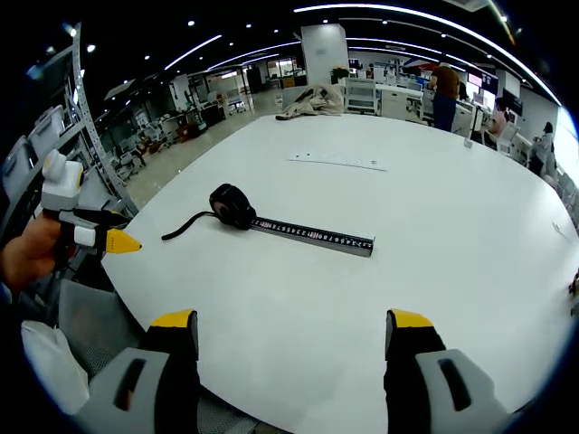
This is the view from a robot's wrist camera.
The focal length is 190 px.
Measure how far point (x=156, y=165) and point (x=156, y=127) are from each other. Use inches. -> Somewhere around 69.9 inches.
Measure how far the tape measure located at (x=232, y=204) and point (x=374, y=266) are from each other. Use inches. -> Somewhere around 10.6 inches.
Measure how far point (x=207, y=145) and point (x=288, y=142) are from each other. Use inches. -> Somewhere around 124.1 inches.
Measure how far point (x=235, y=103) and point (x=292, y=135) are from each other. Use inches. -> Somewhere around 223.7 inches.
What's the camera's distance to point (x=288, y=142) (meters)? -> The camera is 0.678 meters from point (x=288, y=142).
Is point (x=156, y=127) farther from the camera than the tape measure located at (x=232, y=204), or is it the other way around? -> That's point (x=156, y=127).
